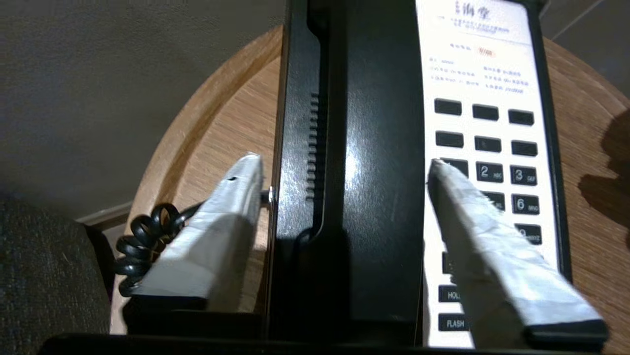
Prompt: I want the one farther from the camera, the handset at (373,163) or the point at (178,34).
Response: Comparing the point at (178,34) and the handset at (373,163), the more distant object is the point at (178,34).

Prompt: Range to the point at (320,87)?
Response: From the look of it, the point at (320,87) is 0.158 metres from the camera.

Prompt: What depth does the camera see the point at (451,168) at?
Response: The distance from the camera to the point at (451,168) is 0.096 metres.

